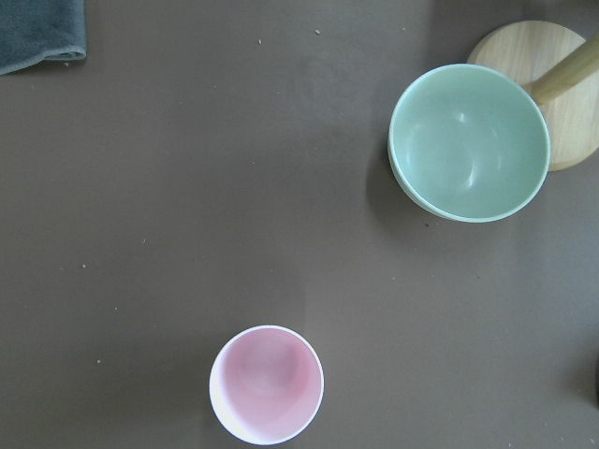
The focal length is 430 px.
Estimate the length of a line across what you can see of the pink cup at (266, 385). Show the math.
Physical size ~ 7.6 cm
Endpoints: (209, 385), (323, 385)
Apparent size = 323 - 209 = 114 px
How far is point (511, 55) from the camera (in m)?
0.42
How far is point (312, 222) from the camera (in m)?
0.39
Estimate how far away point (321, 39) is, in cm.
41.9
